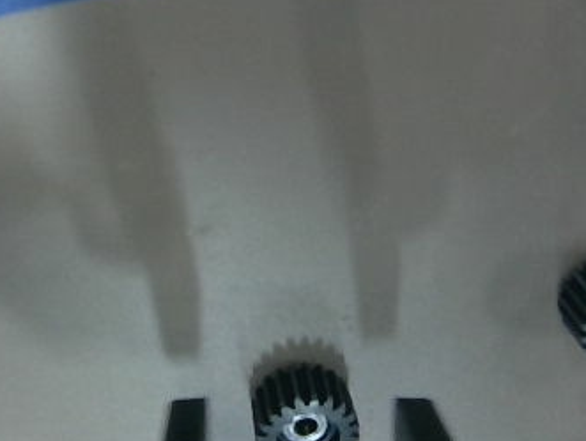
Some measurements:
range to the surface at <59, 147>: 16 cm
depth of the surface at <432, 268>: 18 cm
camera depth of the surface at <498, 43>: 16 cm
